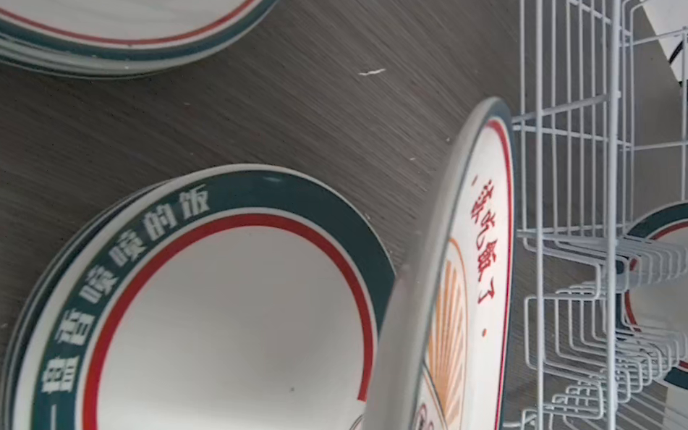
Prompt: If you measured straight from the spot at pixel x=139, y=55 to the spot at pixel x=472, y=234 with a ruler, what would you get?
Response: 132 millimeters.

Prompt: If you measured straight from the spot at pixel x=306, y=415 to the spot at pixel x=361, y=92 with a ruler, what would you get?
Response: 184 millimeters.

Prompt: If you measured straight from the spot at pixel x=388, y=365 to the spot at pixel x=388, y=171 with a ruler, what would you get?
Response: 255 millimeters.

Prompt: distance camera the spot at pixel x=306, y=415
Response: 230 millimeters.

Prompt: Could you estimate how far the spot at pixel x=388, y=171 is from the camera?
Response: 325 millimeters.

